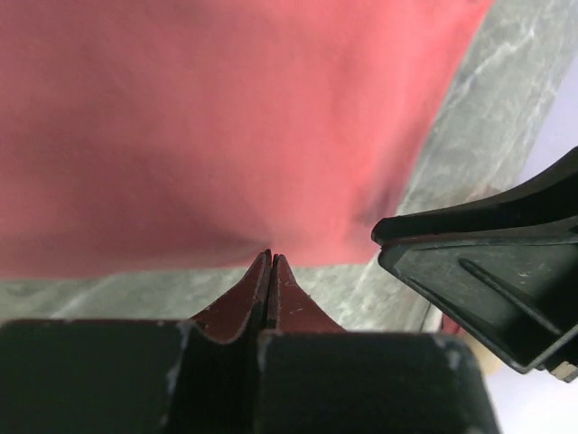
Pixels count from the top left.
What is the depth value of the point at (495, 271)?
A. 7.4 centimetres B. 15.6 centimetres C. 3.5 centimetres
B

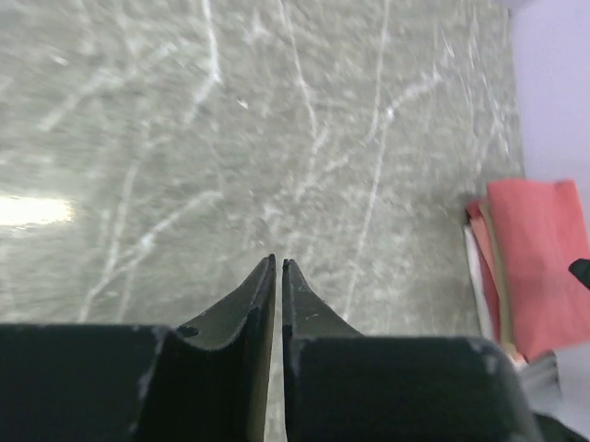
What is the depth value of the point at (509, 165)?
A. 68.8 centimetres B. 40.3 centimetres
A

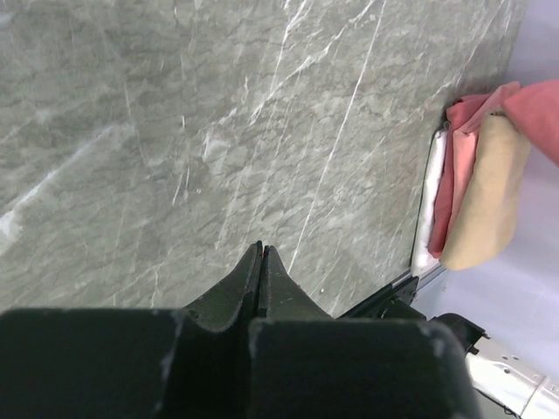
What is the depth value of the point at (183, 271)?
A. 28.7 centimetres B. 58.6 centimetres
A

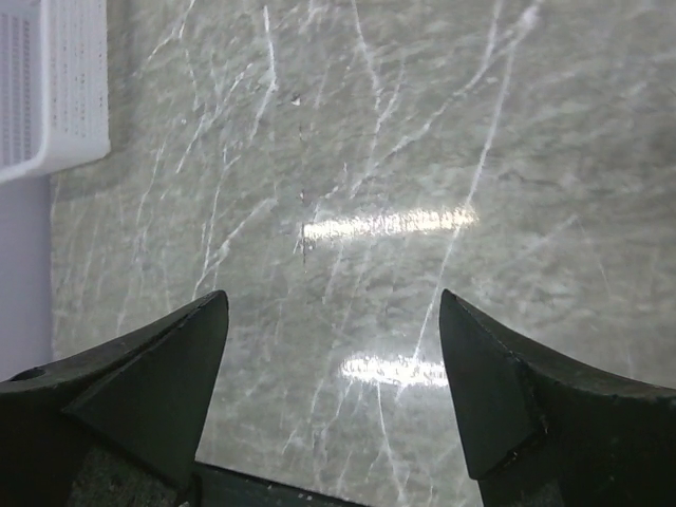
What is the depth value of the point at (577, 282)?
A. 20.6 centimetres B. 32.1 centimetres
B

